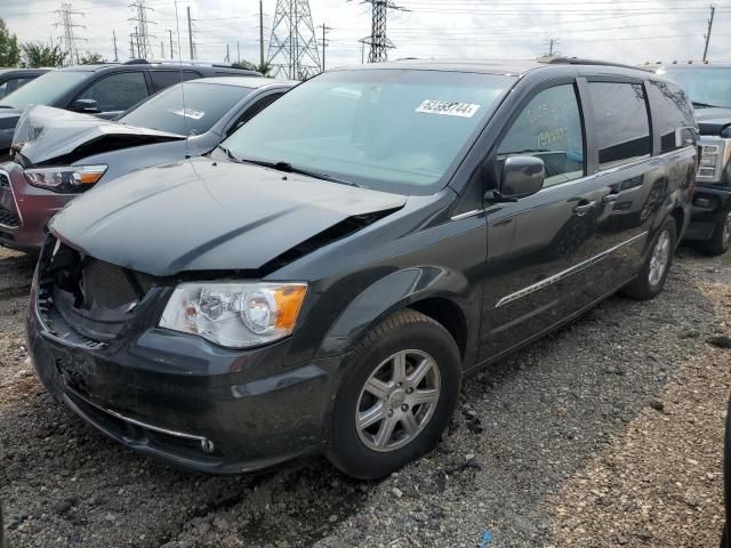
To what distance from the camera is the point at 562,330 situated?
4402 mm

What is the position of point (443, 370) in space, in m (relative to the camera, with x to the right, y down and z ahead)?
(0.34, 0.42, 2.74)

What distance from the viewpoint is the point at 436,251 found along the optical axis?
8.55ft

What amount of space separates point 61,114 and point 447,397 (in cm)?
443

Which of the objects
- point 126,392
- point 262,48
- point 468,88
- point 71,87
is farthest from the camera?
point 262,48

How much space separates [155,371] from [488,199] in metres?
1.60

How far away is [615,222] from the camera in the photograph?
12.8 feet

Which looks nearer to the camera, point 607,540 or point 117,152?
point 607,540

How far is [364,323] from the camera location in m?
2.31

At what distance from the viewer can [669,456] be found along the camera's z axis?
2967 millimetres

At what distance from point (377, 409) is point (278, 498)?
0.55 meters

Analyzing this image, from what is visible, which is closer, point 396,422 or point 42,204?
point 396,422

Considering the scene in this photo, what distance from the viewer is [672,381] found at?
12.2ft

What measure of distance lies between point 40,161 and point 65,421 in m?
2.43

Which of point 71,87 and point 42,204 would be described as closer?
point 42,204

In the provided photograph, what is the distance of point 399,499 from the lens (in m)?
2.58

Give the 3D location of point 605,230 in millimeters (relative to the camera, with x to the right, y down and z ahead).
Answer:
(1466, -268, 3820)

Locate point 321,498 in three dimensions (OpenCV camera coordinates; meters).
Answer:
(-0.18, 0.93, 2.59)

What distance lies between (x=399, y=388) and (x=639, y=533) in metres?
1.09

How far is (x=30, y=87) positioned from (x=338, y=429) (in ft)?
24.3

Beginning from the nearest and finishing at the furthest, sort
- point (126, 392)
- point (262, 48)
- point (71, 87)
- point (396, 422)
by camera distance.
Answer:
point (126, 392) < point (396, 422) < point (71, 87) < point (262, 48)

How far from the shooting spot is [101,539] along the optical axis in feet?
7.54

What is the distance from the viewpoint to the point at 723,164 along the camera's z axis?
629cm
